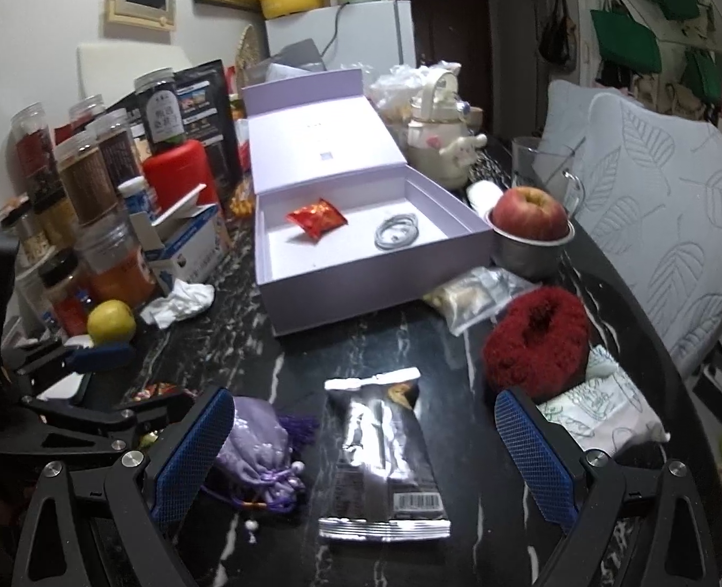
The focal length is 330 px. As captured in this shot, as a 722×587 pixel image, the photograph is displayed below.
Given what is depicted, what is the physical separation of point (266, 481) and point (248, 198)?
0.415 metres

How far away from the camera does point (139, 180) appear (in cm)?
29.9

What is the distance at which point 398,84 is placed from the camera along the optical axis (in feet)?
1.664

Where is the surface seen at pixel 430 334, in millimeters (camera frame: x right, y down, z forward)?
(59, 35, 274)

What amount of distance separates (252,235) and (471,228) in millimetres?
300

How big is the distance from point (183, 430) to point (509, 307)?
0.735 feet

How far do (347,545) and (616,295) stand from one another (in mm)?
344

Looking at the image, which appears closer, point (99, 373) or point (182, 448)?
point (182, 448)

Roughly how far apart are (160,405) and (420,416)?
16.6 cm

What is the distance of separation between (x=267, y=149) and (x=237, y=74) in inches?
13.47

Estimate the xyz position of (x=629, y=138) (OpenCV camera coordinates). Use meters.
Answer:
(0.446, -0.257, 0.367)

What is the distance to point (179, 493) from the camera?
0.225ft

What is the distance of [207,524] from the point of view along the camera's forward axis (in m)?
0.159

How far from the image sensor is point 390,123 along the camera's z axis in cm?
55.2

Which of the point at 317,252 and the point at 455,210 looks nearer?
the point at 455,210

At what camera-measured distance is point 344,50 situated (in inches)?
35.51

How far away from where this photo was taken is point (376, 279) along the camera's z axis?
28.4cm

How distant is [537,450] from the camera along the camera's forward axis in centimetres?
7.9

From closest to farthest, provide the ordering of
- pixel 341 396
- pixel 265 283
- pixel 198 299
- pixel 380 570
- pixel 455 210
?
pixel 380 570
pixel 341 396
pixel 265 283
pixel 198 299
pixel 455 210

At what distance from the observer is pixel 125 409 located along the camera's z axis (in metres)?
0.126

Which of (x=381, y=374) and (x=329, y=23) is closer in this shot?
(x=381, y=374)

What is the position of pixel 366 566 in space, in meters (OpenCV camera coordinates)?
(0.003, 0.153, 0.139)

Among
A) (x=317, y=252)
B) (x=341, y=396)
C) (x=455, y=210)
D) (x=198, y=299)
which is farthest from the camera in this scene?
(x=317, y=252)
